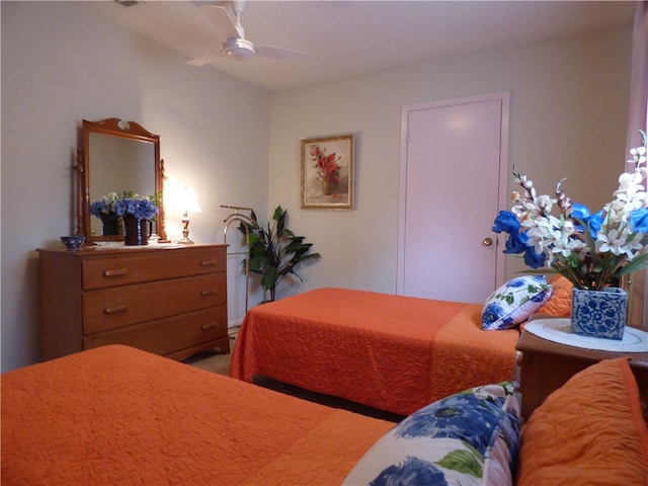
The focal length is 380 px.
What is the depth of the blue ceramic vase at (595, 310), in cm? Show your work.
Opposite edges: (571, 312), (626, 312)
True size ≈ 18.8 cm
Size in the image = 626 − 571 = 55 px
Depth = focal length × true size ÷ size in the image = 380 × 18.8 ÷ 55 = 129.9 cm
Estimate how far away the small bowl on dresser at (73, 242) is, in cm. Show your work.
Opposite edges: (61, 241), (84, 240)
True size ≈ 15.0 cm
Size in the image = √((84 − 61)² + (241 − 240)²) = 23 px
Depth = focal length × true size ÷ size in the image = 380 × 15.0 ÷ 23 = 247.8 cm
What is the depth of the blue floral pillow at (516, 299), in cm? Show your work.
Opposite edges: (482, 329), (545, 276)
True size ≈ 42.5 cm
Size in the image = √((545 − 482)² + (329 − 276)²) = 82 px
Depth = focal length × true size ÷ size in the image = 380 × 42.5 ÷ 82 = 197.0 cm
